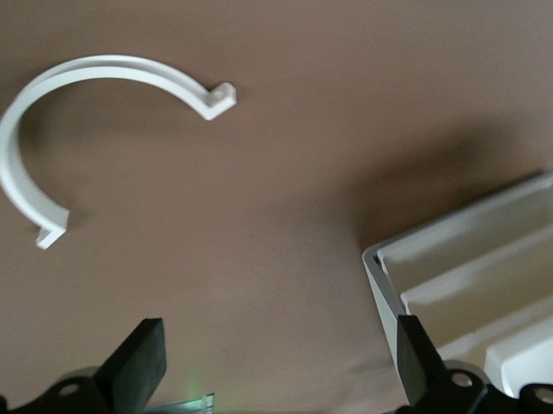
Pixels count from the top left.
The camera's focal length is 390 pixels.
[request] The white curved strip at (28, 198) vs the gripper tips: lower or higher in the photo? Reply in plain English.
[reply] In the photo, the white curved strip at (28, 198) appears higher than the gripper tips.
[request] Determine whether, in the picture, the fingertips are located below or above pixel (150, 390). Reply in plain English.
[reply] The fingertips appear above pixel (150, 390) in the picture.
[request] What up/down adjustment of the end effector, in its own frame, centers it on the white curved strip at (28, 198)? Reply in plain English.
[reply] Move the gripper 3.4 cm up.
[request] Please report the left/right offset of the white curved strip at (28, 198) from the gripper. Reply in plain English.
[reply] Approximately 19.6 cm to the left.
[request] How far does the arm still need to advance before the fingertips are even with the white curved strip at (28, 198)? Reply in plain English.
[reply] Estimated 12.6 cm.
